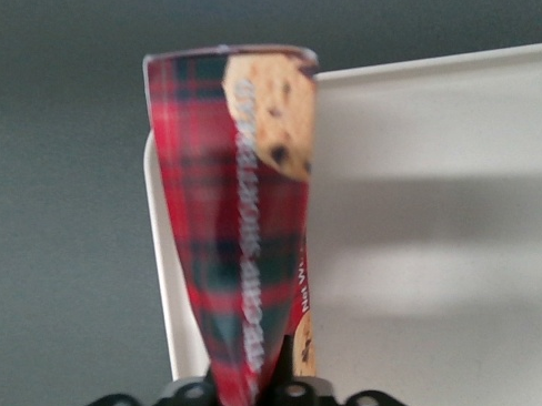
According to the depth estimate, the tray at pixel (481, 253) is 20.1 cm from the camera.
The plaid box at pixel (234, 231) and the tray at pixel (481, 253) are 14.7 cm apart.
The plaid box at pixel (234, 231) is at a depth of 10.3 cm.
